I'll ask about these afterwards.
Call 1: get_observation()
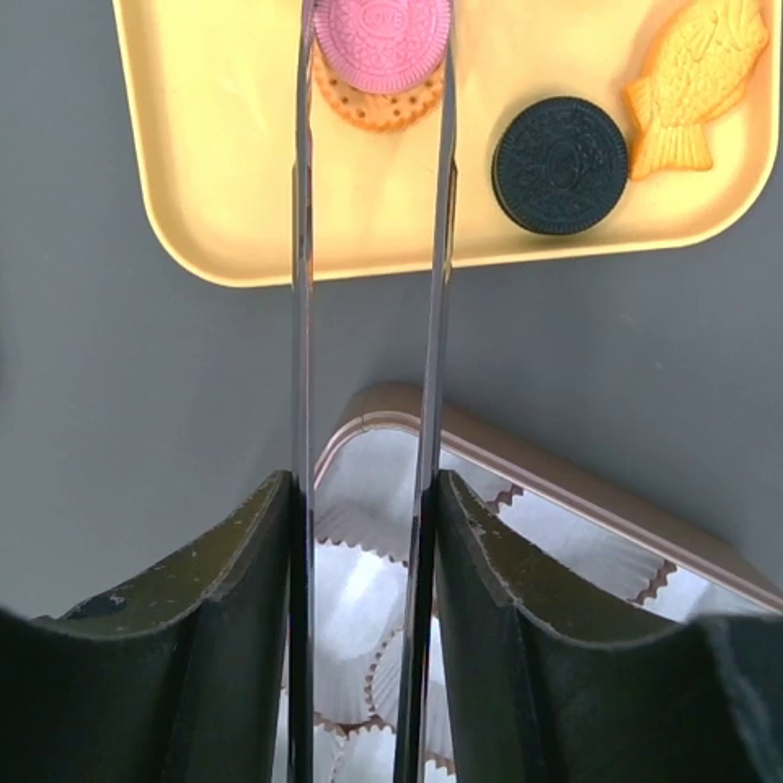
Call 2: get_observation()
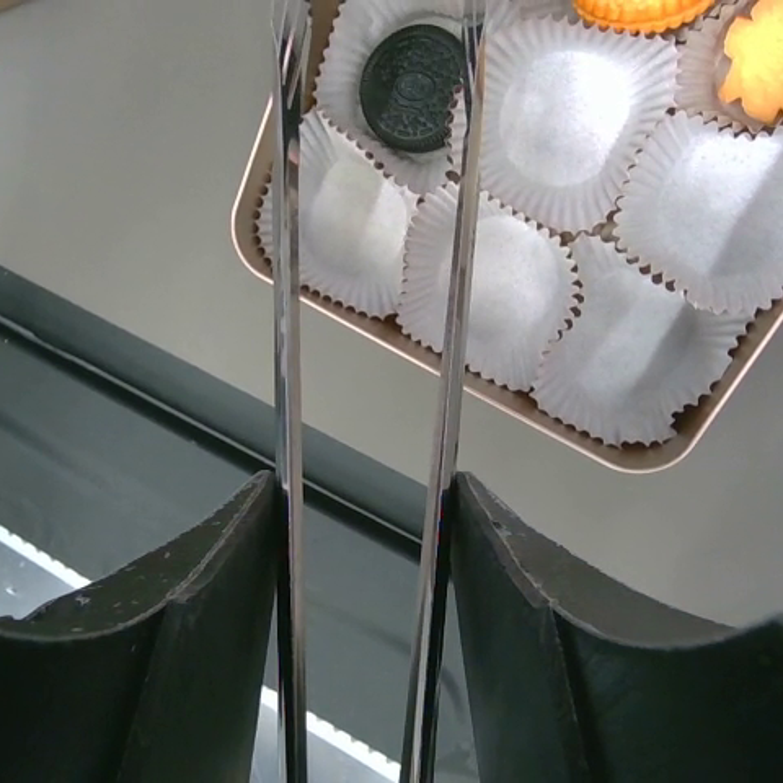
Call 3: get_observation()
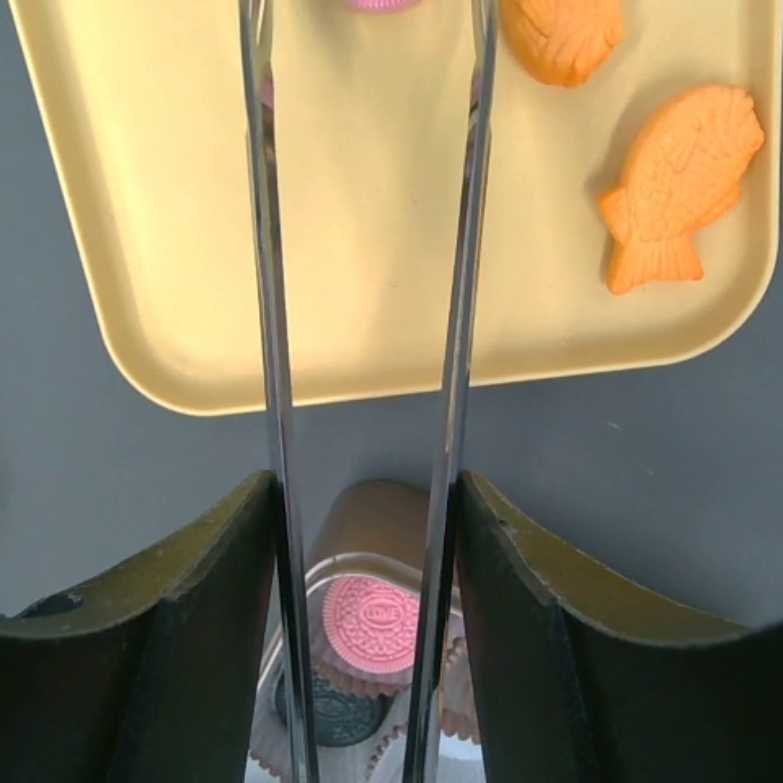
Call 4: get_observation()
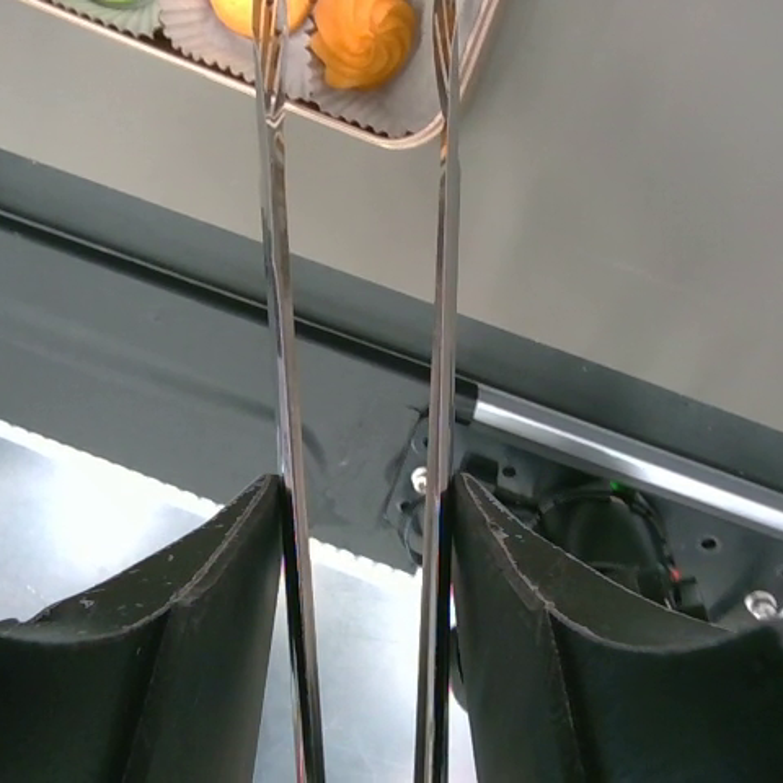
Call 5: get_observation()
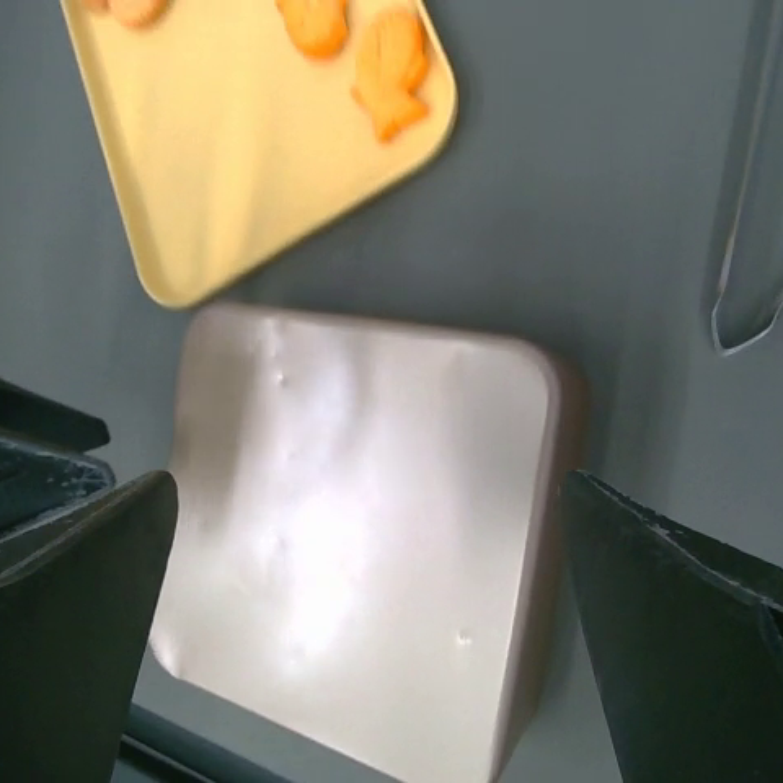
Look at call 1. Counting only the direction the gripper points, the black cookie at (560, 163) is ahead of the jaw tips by 12.1 cm.
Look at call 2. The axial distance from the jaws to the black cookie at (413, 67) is 17.3 cm.
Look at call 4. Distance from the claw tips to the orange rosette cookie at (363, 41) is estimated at 16.4 cm.
